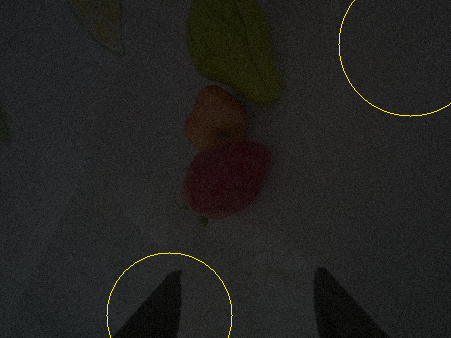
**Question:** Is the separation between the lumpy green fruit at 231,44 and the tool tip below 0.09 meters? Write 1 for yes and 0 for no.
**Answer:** 0

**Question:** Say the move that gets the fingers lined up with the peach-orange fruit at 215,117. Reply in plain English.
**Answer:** Just 0.006 meters left and 0.048 meters up.

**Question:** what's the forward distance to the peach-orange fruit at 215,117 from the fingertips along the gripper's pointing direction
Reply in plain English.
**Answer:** I'd say 0.088 meters.

